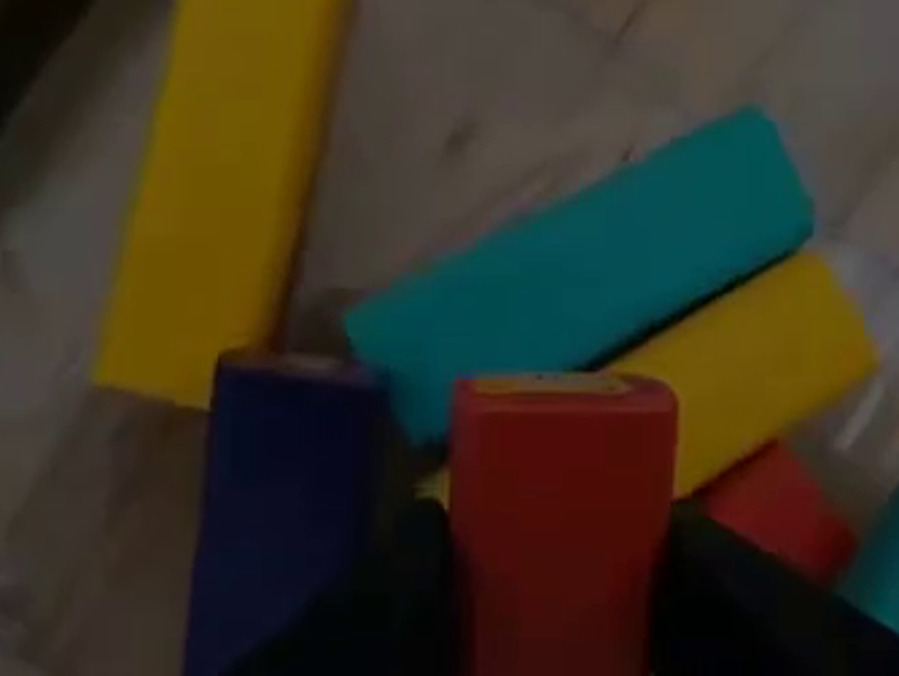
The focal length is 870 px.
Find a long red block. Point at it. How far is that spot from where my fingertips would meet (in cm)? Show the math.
Where the fingertips would meet: pixel (563, 551), depth ≈ 11.0 cm
Long red block: pixel (555, 577), depth ≈ 9.0 cm
Forward = object depth − fingertip depth = 9.0 − 11.0 = -2.0 cm
Right of the fingertips ≈ -0.3 cm
Down from the fingertips ≈ -0.1 cm
Distance = √(forward² + right² + down²) = √((-2.0)² + (-0.3)² + (-0.1)²) = 2.0 cm
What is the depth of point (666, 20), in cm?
15.2
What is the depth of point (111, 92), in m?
0.143
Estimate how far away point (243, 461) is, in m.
0.120
